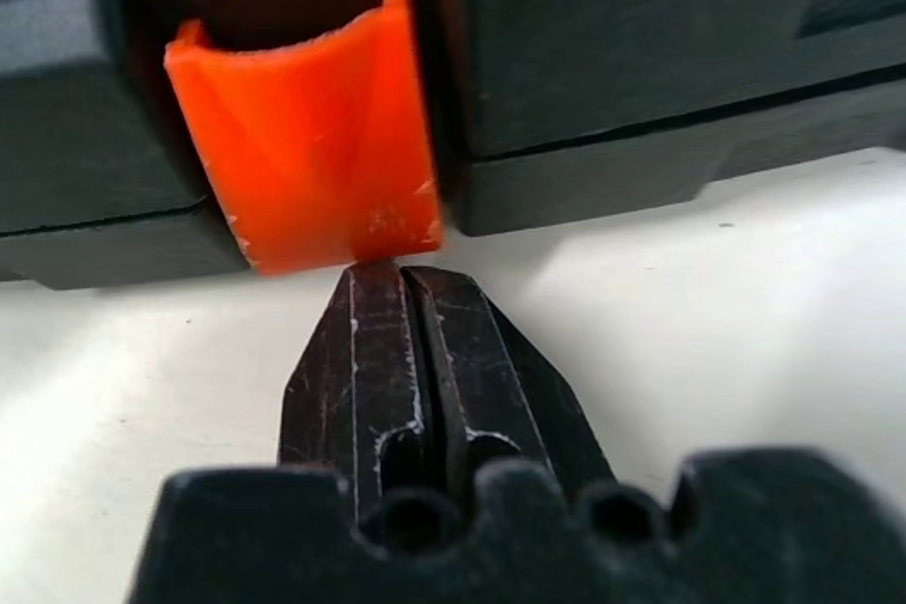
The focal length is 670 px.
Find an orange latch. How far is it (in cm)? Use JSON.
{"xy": [306, 145], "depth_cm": 8.0}
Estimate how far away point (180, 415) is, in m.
0.105
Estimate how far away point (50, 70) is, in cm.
6.8
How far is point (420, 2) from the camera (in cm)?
7.2
